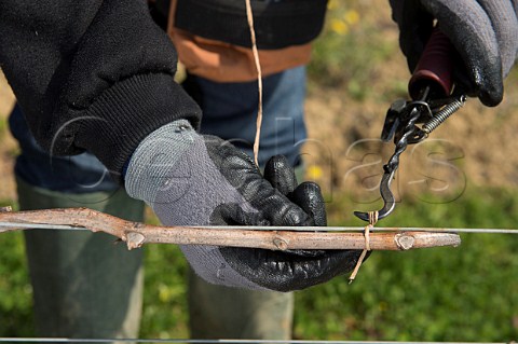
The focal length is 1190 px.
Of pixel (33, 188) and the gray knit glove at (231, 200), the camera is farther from pixel (33, 188).
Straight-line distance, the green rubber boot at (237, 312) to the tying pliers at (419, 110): 0.449 metres.
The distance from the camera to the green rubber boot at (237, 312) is 1.366 metres.
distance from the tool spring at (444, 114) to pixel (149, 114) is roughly 0.243 metres
